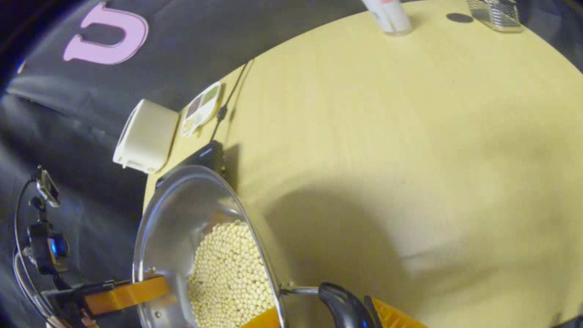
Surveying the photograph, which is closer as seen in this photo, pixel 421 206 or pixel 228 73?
pixel 421 206

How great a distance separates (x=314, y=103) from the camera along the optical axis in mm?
386

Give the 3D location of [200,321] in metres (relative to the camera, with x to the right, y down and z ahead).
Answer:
(-0.135, 0.225, 0.231)

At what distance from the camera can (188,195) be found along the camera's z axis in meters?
0.24

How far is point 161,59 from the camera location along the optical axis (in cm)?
51.2

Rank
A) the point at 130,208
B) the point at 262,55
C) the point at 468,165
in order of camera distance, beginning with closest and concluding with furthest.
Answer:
the point at 468,165 → the point at 262,55 → the point at 130,208

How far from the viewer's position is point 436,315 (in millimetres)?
159

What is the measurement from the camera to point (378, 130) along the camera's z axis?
0.963 feet

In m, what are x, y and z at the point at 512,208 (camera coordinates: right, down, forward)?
(0.226, 0.038, 0.160)

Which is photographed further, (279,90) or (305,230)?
(279,90)

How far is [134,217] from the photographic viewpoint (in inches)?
29.05

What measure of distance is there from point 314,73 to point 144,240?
420 millimetres

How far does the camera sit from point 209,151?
1.383 ft

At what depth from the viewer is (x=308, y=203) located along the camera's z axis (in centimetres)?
31.0

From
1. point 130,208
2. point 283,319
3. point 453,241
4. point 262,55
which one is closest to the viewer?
point 283,319

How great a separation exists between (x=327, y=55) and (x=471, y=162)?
0.36m

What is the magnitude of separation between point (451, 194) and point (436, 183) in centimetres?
2.2

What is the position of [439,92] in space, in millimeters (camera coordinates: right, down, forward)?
(193, -123, 264)

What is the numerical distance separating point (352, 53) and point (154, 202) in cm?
42.2

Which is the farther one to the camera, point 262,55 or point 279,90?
point 262,55

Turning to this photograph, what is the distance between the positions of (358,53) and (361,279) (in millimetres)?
420

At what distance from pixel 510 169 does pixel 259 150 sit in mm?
380

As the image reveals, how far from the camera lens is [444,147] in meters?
0.23
